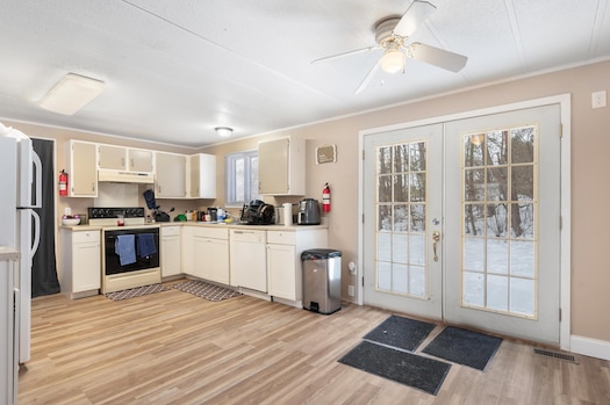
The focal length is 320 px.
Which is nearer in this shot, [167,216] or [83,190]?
[83,190]

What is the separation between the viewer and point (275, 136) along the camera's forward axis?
16.0ft

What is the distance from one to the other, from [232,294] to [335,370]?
2.34 meters

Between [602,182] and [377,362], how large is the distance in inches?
88.1

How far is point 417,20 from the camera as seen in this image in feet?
5.28

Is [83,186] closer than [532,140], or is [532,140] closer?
[532,140]

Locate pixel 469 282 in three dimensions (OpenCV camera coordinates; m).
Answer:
(1.60, 0.77, 3.13)

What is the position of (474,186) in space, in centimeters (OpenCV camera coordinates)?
(163, -16, 307)

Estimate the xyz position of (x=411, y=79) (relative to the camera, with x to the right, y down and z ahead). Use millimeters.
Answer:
(985, -1138, 2929)

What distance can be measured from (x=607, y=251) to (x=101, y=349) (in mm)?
4140

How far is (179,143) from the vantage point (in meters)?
5.89

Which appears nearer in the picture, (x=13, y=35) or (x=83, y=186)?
(x=13, y=35)

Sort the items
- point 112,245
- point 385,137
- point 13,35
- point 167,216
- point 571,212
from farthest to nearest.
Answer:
point 167,216 → point 112,245 → point 385,137 → point 571,212 → point 13,35

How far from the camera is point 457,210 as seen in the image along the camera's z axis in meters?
3.18

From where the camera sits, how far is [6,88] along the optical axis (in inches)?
121

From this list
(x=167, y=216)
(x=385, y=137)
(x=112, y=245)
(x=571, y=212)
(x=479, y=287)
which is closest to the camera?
(x=571, y=212)

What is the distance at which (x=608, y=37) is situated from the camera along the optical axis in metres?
2.18

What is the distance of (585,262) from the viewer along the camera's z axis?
2563 millimetres

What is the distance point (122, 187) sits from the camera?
5.18 m

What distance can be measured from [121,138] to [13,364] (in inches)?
165

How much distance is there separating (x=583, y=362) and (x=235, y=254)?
3691mm

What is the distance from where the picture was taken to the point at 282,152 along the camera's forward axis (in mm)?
4273

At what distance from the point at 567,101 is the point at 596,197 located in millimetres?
816
